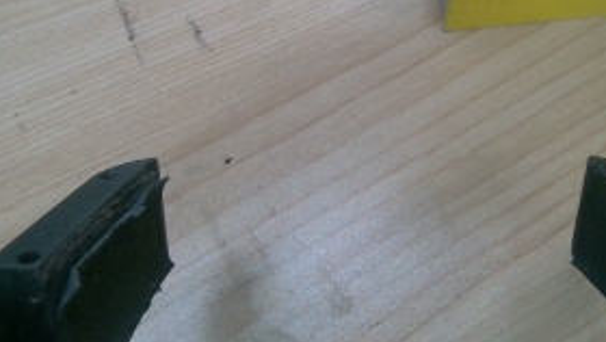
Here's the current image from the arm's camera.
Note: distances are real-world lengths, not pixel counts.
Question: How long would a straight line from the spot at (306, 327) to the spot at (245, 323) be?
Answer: 1.6 cm

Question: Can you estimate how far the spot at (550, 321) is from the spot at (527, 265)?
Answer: 1.4 cm

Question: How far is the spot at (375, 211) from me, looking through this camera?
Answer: 13.0 cm

